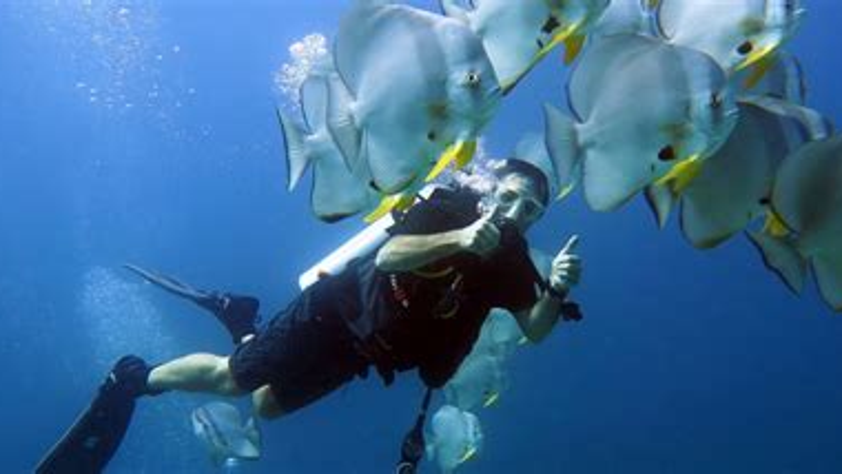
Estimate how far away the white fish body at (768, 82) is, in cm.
255.3
